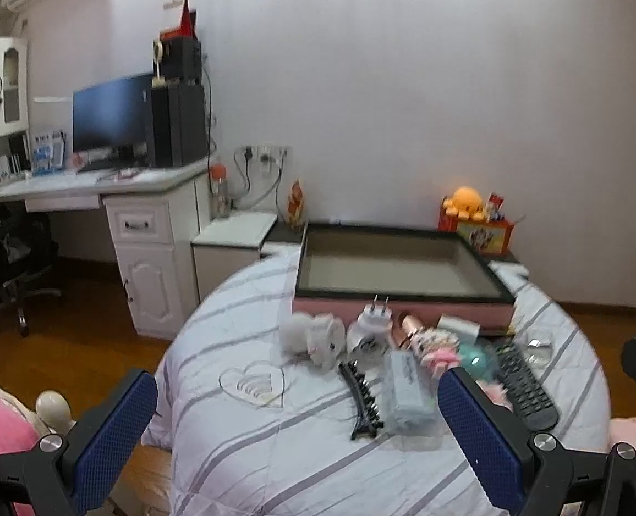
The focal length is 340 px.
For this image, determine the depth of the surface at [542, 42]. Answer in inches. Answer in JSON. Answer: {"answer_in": 46.3}
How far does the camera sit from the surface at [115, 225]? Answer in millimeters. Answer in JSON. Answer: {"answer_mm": 1175}
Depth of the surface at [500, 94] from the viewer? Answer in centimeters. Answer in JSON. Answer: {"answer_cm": 133.5}
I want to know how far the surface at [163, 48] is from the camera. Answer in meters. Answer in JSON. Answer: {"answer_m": 1.097}
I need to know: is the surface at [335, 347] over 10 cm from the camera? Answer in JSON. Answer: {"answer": true}
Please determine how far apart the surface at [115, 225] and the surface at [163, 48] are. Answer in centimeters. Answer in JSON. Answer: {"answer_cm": 76.6}
